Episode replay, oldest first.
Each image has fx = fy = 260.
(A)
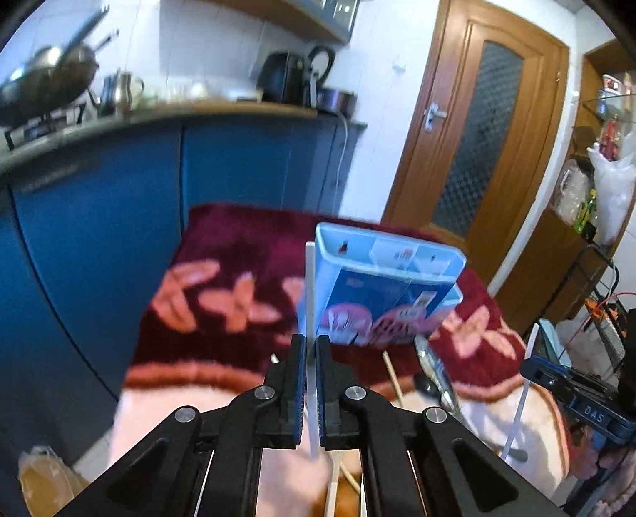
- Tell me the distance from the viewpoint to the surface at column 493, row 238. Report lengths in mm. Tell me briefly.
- Somewhere near 1337 millimetres.
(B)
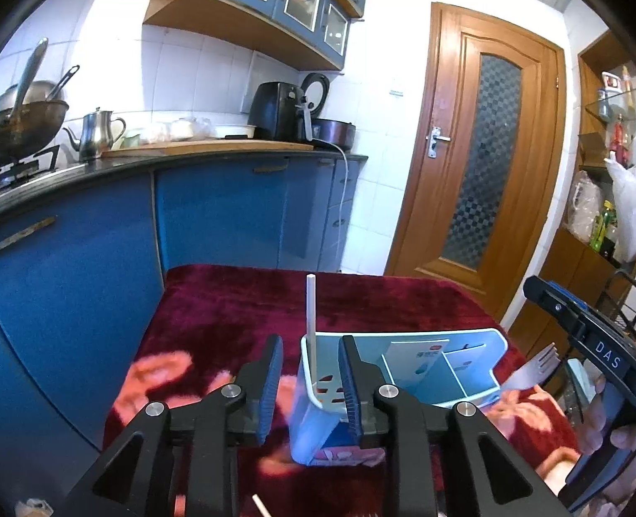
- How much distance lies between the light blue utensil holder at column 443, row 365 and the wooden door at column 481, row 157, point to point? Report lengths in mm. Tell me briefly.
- About 1359 millimetres apart.
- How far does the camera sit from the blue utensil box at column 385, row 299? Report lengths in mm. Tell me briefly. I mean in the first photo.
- The blue utensil box at column 385, row 299 sits about 235 millimetres away.
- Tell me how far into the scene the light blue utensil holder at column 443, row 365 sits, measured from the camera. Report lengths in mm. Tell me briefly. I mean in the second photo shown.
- I'd estimate 189 millimetres.
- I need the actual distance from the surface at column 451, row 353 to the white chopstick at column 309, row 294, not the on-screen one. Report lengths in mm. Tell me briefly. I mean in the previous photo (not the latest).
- ~274 millimetres
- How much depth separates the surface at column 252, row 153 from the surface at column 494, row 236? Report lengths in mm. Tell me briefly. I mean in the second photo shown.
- 610 millimetres farther.
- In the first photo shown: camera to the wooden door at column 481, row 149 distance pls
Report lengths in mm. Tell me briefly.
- Roughly 1162 millimetres.
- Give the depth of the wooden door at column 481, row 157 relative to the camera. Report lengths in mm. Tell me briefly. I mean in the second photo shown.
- Looks like 1105 millimetres.
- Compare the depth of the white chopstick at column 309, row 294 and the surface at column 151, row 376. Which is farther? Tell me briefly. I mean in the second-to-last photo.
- The surface at column 151, row 376 is more distant.
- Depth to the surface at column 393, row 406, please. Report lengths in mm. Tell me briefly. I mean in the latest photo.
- Close to 66 millimetres.
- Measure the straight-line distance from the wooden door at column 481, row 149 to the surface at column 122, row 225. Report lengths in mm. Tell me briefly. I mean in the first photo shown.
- Close to 1629 millimetres.
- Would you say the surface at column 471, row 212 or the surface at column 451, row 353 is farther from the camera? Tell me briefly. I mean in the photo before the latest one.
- Farther: the surface at column 471, row 212
